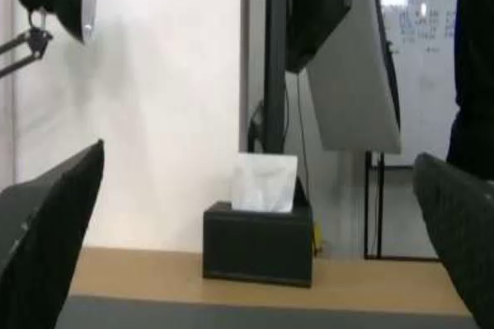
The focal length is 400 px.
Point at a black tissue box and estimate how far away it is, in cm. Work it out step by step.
Location: (250, 246)
Edges: (204, 242), (312, 245)
Size in the image = sqrt((312 - 204)^2 + (245 - 242)^2) = 108 px
Physical size: about 19.4 cm
Distance = focal length * physical size / size in the image = 400 * 19.4 / 108 = 71.9 cm
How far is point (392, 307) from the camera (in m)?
0.63
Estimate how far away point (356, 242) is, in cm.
320.3
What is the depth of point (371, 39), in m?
1.76
